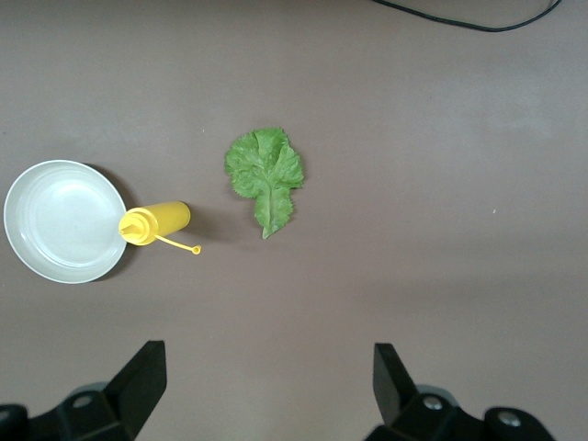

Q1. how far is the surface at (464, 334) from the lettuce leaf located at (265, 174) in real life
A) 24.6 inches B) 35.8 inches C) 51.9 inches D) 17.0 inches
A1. D) 17.0 inches

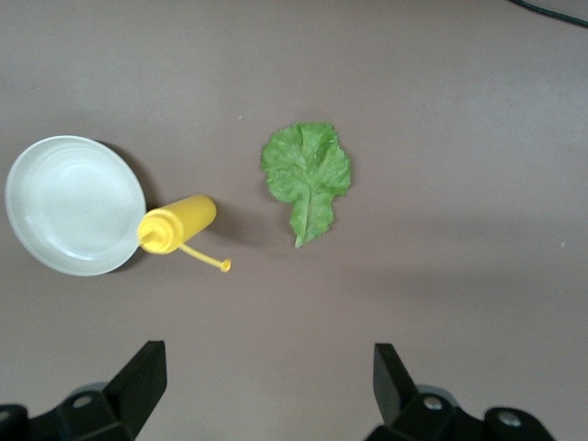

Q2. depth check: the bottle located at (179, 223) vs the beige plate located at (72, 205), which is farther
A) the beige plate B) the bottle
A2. A) the beige plate

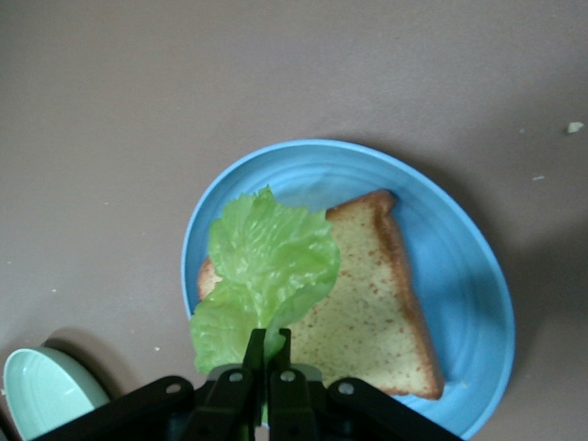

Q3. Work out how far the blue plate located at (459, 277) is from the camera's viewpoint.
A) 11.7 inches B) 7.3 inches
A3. B) 7.3 inches

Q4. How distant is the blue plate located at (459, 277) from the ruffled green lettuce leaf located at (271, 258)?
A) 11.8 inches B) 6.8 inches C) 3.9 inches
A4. C) 3.9 inches

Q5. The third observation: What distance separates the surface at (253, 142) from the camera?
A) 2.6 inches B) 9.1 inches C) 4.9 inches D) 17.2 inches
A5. B) 9.1 inches

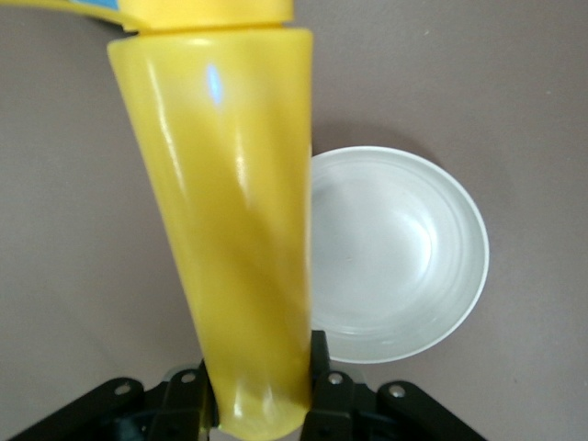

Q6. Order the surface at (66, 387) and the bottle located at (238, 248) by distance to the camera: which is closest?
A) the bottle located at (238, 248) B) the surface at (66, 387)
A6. A) the bottle located at (238, 248)

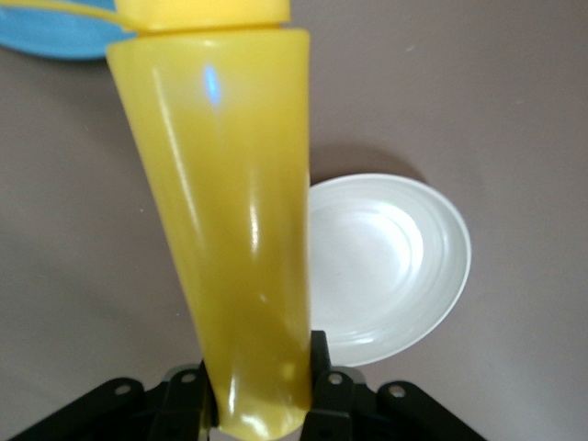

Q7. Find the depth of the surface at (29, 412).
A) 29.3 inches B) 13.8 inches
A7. B) 13.8 inches

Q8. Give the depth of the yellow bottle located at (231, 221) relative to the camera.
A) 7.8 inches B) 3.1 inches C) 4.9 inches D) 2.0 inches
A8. B) 3.1 inches

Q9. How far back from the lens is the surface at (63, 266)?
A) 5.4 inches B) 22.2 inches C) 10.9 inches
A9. C) 10.9 inches

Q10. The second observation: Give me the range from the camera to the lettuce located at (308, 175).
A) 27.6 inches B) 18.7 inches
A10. B) 18.7 inches

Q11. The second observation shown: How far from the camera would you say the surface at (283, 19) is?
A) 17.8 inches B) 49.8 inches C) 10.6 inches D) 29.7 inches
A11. A) 17.8 inches

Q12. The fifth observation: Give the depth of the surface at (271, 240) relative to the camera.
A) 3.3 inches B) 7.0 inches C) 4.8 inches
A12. A) 3.3 inches

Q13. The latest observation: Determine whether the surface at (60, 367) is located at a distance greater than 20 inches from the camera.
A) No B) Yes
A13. A) No

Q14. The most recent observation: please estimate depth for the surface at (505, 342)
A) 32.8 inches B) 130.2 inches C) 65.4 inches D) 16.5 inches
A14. D) 16.5 inches

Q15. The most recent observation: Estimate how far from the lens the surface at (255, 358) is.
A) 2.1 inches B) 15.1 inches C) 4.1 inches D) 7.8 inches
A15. C) 4.1 inches

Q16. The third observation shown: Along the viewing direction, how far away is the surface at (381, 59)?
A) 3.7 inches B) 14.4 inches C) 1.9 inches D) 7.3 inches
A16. D) 7.3 inches

